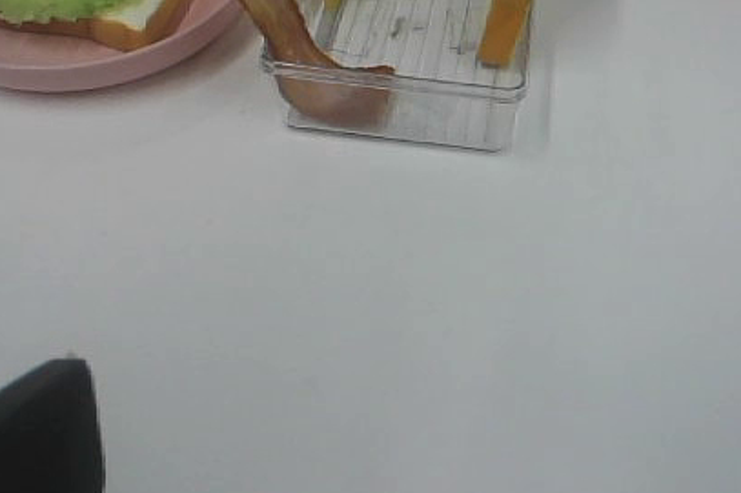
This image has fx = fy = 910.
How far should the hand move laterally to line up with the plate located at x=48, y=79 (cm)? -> 20.1 cm left
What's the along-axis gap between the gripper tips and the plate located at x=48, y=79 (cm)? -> 35.9 cm
